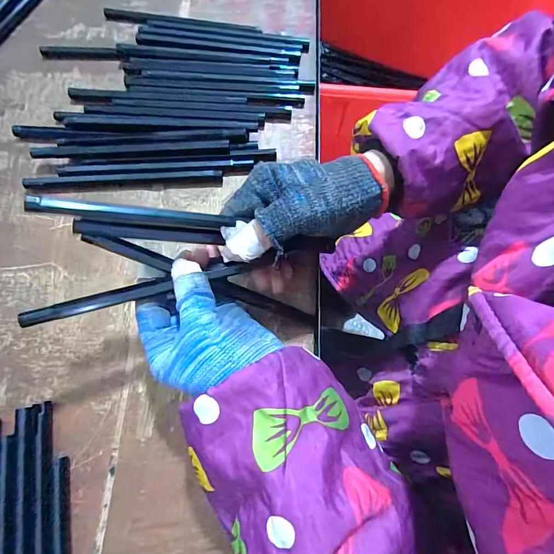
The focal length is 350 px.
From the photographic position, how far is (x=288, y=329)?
0.31m

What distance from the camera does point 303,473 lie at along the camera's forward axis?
0.610ft

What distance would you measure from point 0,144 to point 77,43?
0.491 feet

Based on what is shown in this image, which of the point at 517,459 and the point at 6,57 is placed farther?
the point at 6,57

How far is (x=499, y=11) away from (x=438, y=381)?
4.061ft

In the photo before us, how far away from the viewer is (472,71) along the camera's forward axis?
261 millimetres

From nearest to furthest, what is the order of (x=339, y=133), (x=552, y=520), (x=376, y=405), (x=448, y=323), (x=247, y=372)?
1. (x=552, y=520)
2. (x=247, y=372)
3. (x=448, y=323)
4. (x=376, y=405)
5. (x=339, y=133)

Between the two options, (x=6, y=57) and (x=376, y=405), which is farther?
(x=6, y=57)

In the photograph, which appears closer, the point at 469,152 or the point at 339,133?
the point at 469,152

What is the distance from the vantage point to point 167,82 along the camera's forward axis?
1.250 ft

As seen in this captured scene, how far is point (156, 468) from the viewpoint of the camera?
0.27 m

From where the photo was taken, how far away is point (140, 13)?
42.0 cm

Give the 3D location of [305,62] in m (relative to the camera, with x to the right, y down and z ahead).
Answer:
(0.033, -0.245, 0.405)

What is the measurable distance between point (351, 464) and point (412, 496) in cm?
12.9

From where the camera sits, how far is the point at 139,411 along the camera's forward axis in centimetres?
28.2

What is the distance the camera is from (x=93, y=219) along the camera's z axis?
0.22 metres

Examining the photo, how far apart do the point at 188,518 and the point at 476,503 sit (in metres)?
0.19

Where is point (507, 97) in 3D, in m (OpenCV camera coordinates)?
(0.172, -0.133, 0.264)

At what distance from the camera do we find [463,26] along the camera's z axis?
106.4 cm

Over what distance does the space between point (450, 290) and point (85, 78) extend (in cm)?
43.7

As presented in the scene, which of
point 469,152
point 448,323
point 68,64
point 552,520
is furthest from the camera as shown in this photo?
point 68,64

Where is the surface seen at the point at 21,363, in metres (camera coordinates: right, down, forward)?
(-0.211, 0.071, 0.292)

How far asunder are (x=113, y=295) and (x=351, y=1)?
1.13m
